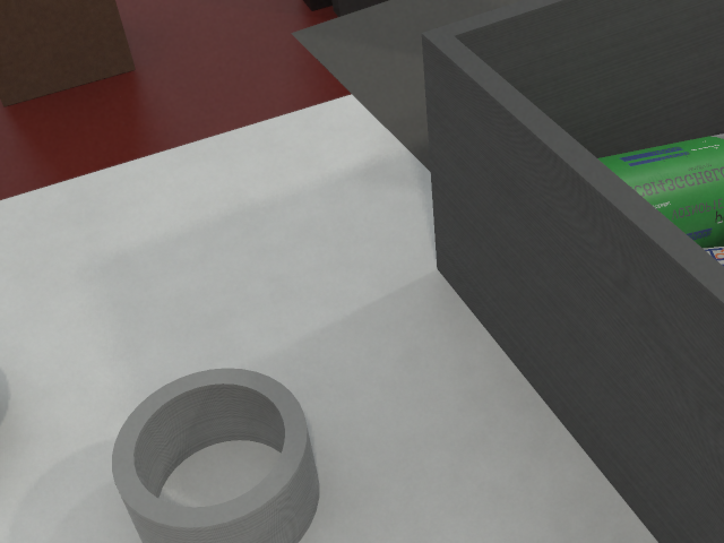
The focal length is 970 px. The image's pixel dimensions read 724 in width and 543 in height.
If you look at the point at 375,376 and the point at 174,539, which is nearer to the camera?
the point at 174,539

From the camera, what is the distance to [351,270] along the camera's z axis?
2.087 ft

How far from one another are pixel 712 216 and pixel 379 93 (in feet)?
1.107

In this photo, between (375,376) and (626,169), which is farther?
(375,376)

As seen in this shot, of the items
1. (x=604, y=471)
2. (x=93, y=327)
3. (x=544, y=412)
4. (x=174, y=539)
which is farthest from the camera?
(x=93, y=327)

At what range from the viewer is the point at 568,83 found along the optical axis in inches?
22.17

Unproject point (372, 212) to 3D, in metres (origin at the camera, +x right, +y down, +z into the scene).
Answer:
(0.008, -0.042, 0.679)

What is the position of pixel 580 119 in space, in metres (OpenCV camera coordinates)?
(0.132, -0.092, 0.585)

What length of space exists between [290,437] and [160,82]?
189.1cm

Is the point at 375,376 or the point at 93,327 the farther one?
the point at 93,327

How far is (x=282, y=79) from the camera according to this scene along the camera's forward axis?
2.196 m

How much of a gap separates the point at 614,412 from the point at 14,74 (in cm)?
201.6

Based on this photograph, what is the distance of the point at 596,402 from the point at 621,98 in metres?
0.208

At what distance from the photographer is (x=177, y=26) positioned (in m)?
2.439

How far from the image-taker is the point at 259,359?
586 mm

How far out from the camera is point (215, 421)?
0.529 metres

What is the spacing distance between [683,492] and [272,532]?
0.192 metres

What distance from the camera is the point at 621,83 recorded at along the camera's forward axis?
58.1 centimetres

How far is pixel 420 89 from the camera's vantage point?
790 millimetres

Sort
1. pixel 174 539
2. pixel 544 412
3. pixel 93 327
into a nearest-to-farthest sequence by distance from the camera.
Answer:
1. pixel 174 539
2. pixel 544 412
3. pixel 93 327

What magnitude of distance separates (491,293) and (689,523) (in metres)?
0.174

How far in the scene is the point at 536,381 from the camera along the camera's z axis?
53.9cm

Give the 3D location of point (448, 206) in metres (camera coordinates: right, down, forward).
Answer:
(0.051, -0.038, 0.569)
